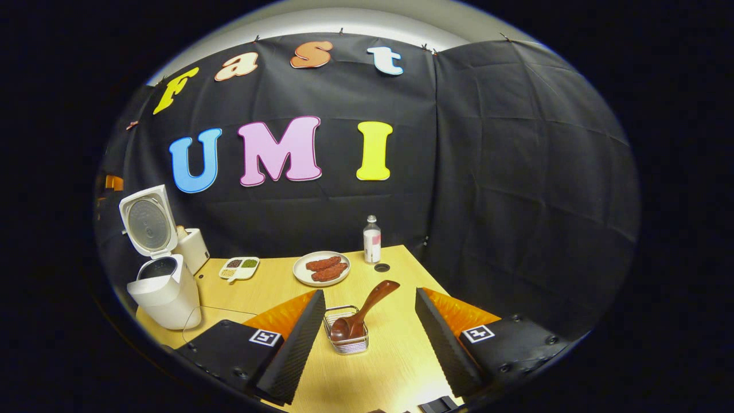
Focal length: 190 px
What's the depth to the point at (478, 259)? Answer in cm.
75.0 centimeters
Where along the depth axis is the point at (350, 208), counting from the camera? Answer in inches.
32.2 inches
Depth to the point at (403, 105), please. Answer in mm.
782 millimeters
